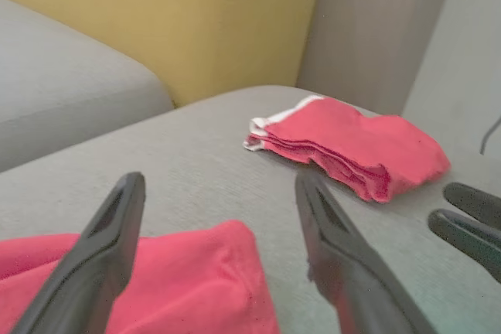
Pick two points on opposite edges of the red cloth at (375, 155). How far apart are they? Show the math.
Real span ≈ 15.7 cm
Edges: (279, 112), (431, 180)
Span in pixels = sqrt((431 - 279)^2 + (180 - 112)^2) = 167 px
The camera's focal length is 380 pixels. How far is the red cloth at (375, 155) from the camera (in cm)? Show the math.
Depth = focal length * real span / span in pixels = 380 * 15.7 / 167 = 35.7 cm
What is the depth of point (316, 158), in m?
0.34
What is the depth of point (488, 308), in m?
0.25
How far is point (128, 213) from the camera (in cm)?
9.1
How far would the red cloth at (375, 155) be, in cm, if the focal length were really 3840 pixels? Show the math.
Depth = focal length * real span / span in pixels = 3840 * 15.7 / 167 = 361.0 cm
